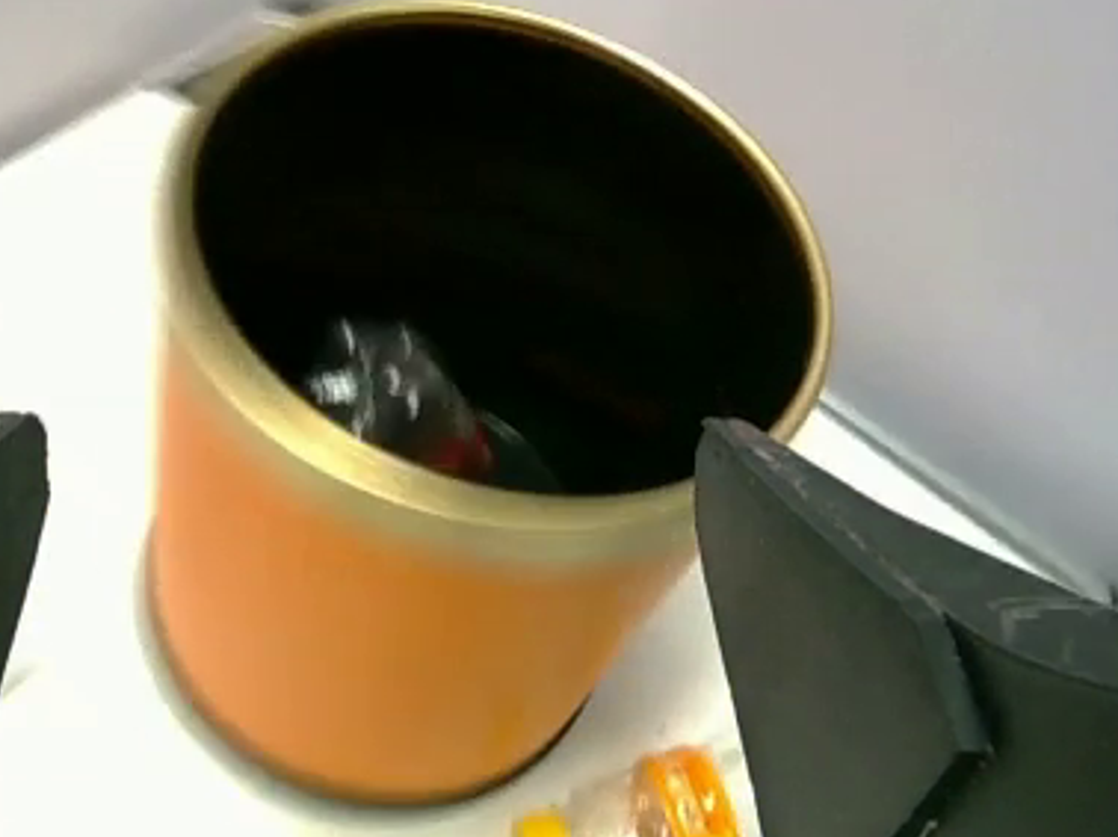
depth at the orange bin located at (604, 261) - 0.506 m
